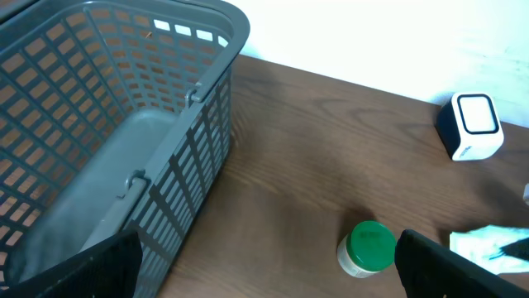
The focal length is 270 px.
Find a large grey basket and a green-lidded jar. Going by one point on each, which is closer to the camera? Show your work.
Large grey basket: pixel (116, 64), depth ≈ 46.2 cm
Green-lidded jar: pixel (366, 247), depth ≈ 37.3 cm
Compare the depths: 37.3 < 46.2
Answer: green-lidded jar
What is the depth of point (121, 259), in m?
0.087
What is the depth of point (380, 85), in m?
0.654
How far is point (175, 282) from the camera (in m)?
0.419
